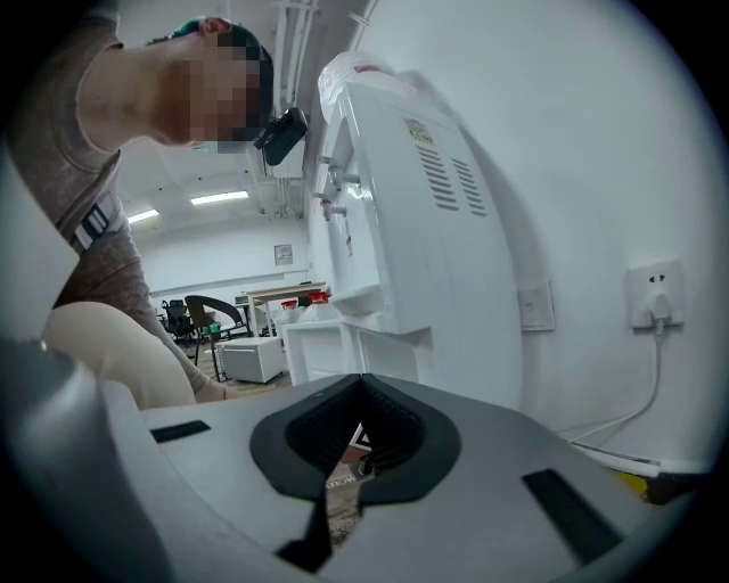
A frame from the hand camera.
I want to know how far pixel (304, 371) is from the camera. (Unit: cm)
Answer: 59.0 cm.
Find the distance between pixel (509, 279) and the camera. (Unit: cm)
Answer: 26.0 cm.
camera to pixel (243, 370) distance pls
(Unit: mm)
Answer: 945 mm.
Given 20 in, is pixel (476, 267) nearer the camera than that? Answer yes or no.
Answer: Yes.
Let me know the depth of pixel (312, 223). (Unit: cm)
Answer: 319.5 cm.
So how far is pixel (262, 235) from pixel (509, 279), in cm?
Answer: 490.0 cm.
